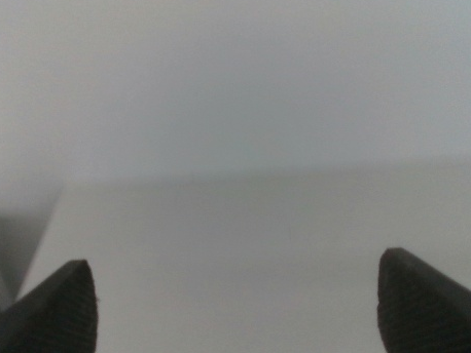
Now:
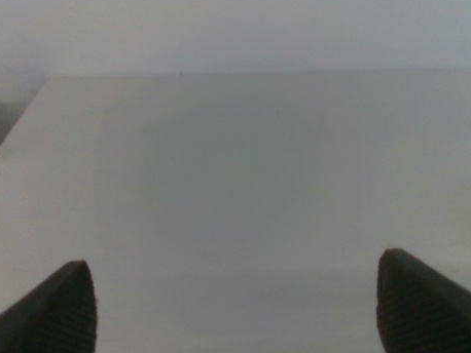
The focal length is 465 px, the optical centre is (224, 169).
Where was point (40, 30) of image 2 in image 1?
[55, 144]
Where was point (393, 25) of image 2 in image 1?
[403, 126]
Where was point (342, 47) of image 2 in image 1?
[353, 147]
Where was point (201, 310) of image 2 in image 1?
out of view
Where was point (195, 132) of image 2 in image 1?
[211, 258]
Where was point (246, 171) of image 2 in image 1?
[263, 313]
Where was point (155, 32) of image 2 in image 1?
[167, 141]
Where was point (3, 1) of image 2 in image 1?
[18, 121]
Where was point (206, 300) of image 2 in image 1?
out of view
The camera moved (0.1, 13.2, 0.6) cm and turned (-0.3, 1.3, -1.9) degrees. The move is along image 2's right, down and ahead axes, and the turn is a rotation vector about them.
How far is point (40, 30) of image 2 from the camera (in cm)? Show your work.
In image 1: (55, 144)
Lens distortion: small
With the camera's turn undone = (55, 144) rotated by (0.3, -1.3, 1.9) degrees = (44, 136)
Parallax in y = 136 − 30 = 106 px
Pixels from centre = 136 − 169 = -33 px
Depth = (focal length × move down − pixels from centre × move ahead) ÷ parallax = (465 × 13.2 − (-33) × 0.6) ÷ 106 = (6138 − (-19.8)) ÷ 106 = 6157.8 ÷ 106 = 58.1 cm
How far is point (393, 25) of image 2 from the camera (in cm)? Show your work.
In image 1: (403, 126)
Lens distortion: small
With the camera's turn undone = (403, 126) rotated by (0.3, -1.3, 1.9) degrees = (392, 130)
Parallax in y = 130 − 25 = 105 px
Pixels from centre = 130 − 169 = -39 px
Depth = (focal length × move down − pixels from centre × move ahead) ÷ parallax = (465 × 13.2 − (-39) × 0.6) ÷ 105 = (6138 − (-23.4)) ÷ 105 = 6161.4 ÷ 105 = 58.7 cm
